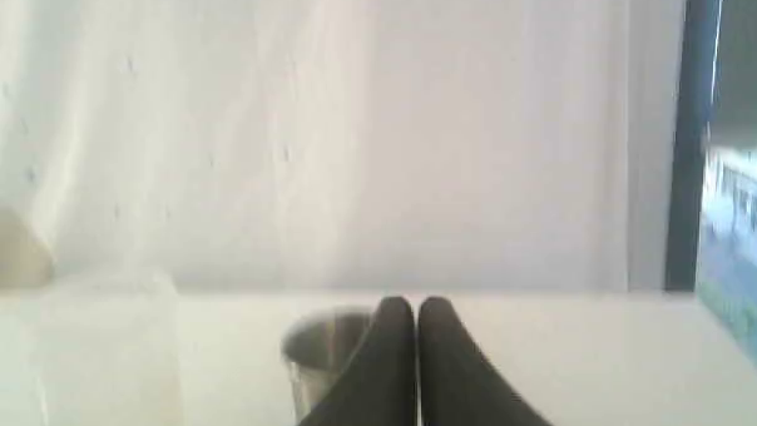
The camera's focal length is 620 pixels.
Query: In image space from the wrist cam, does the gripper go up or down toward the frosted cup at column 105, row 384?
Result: down
